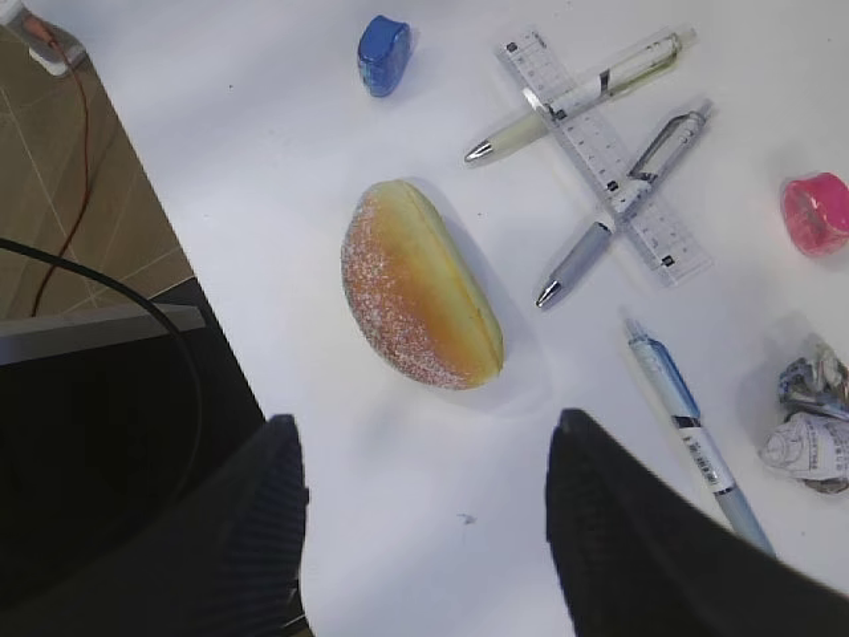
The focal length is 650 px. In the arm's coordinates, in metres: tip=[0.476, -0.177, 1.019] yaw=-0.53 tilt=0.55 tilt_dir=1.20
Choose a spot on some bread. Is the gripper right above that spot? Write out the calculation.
Bread: at (417, 301)
Where the gripper would land: (453, 392)
Offset right in the image ≈ -0.015 m
Offset up in the image ≈ 0.042 m
Image right, in the arm's axes = (cos(yaw), sin(yaw)) = (cos(-0.53), sin(-0.53)) = (0.863, -0.506)
Image up, in the arm's axes = (-sin(yaw), cos(yaw)) = (0.506, 0.863)
Move = offset right * image right + offset up * image up = -0.015 * (0.863, -0.506) + 0.042 * (0.506, 0.863) = (0.008, 0.044) m
Target = tip + move = (0.476, -0.177) + (0.008, 0.044) = (0.484, -0.133) m
Length of the move = sqrt(0.008^2 + 0.044^2) = 0.045 m
Lined up (within 0.02 m)? 0.045 >= 0.02, so no
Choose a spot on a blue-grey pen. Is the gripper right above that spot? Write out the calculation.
Blue-grey pen: at (653, 357)
Where the gripper would land: (453, 392)
Offset right in the image ≈ 0.102 m
Offset up in the image ≈ 0.016 m
Image right, in the arm's axes = (cos(yaw), sin(yaw)) = (cos(-0.53), sin(-0.53)) = (0.863, -0.506)
Image up, in the arm's axes = (-sin(yaw), cos(yaw)) = (0.506, 0.863)
Move = offset right * image right + offset up * image up = 0.102 * (0.863, -0.506) + 0.016 * (0.506, 0.863) = (0.096, -0.038) m
Target = tip + move = (0.476, -0.177) + (0.096, -0.038) = (0.572, -0.215) m
Length of the move = sqrt(0.096^2 + (-0.038)^2) = 0.103 m
Lined up (within 0.02 m)? 0.103 >= 0.02, so no
